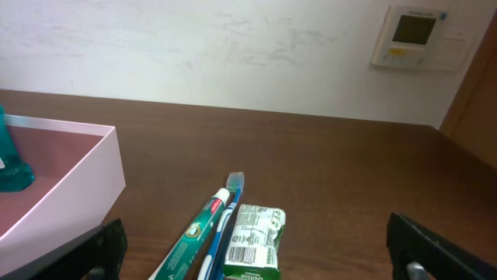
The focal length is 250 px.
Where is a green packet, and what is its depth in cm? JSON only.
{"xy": [251, 260], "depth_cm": 23.4}
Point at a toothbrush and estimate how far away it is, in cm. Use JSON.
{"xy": [235, 182], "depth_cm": 36.0}
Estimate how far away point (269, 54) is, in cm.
56.6
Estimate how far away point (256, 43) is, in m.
0.55
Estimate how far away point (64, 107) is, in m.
0.54
